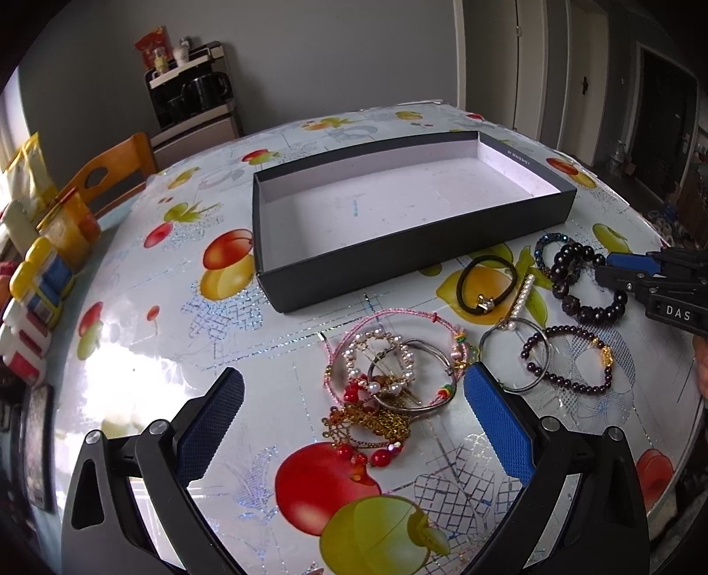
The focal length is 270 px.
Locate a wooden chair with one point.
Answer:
(111,173)

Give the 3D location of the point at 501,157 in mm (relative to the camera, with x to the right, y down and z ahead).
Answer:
(183, -169, 273)

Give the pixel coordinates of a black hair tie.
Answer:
(487, 288)

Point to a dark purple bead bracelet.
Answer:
[571, 358]

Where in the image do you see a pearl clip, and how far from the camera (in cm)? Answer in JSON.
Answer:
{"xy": [522, 297], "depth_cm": 16.3}

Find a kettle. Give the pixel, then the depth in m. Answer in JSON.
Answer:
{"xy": [195, 102], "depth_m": 0.815}

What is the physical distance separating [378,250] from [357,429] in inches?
4.15

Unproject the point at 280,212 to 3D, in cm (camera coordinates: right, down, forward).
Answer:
(-7.6, -8.3, 26.7)

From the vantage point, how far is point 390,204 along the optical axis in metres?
0.25

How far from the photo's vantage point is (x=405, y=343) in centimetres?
15.5

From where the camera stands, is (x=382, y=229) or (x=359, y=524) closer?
(x=359, y=524)

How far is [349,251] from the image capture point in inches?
6.32

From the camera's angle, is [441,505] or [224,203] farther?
[224,203]

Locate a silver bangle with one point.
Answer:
(513,358)

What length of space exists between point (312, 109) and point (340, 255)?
138.9 cm

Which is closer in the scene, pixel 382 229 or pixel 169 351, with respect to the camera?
pixel 169 351

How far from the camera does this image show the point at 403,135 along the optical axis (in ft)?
1.30

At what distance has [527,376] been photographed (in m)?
0.13

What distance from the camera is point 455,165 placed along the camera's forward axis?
0.30 m

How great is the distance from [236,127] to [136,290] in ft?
3.09

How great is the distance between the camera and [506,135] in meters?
0.40

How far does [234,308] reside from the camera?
193 mm

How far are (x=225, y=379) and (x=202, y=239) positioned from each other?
0.744 ft
